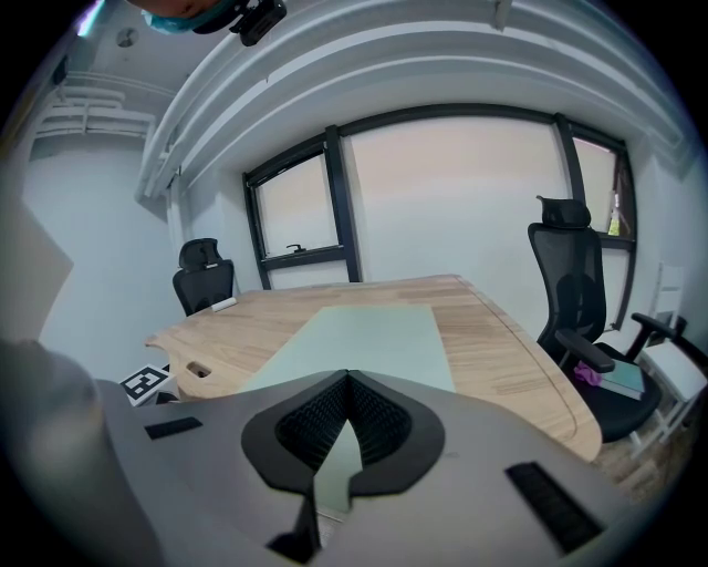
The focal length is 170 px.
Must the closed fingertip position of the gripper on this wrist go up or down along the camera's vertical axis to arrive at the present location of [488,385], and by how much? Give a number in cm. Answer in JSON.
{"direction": "down", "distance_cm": 7.7}

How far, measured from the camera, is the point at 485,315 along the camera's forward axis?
12.78 inches

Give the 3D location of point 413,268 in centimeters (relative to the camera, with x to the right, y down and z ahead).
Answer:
(38.0, -11.0, 101.0)

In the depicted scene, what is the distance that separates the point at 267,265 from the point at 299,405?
4.896ft

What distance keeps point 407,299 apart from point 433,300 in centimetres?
7.6

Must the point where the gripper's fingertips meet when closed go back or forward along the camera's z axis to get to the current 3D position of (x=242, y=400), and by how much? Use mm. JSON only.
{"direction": "back", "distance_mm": 43}

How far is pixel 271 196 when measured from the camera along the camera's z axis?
1182mm

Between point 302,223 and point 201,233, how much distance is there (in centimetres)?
102.8

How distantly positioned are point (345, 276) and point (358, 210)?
0.445 metres

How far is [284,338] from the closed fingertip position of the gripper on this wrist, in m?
0.326

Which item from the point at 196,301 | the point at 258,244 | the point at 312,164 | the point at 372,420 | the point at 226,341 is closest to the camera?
the point at 372,420

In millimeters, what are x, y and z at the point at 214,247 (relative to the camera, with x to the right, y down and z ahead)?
(-931, -261, 930)

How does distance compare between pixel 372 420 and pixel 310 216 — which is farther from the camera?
pixel 310 216

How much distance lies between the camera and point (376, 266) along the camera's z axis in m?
1.088

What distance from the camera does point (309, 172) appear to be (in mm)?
1030

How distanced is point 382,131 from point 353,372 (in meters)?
1.268

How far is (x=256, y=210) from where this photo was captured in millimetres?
1238

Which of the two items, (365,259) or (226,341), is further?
(365,259)

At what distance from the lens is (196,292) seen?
78.5 centimetres

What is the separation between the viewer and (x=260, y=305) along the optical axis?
693 mm

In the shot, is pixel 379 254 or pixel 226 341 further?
pixel 379 254

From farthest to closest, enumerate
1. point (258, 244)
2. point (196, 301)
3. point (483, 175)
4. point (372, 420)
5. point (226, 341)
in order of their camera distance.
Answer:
point (258, 244), point (196, 301), point (483, 175), point (226, 341), point (372, 420)

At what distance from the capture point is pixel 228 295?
1.075 meters

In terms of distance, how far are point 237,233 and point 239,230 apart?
0.098 ft

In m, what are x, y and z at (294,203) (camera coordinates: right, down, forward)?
(-0.427, -0.618, 1.140)

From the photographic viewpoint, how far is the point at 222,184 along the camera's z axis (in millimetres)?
1002

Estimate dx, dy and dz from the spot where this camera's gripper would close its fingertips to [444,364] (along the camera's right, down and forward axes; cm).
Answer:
(14.3, 6.4, 11.1)
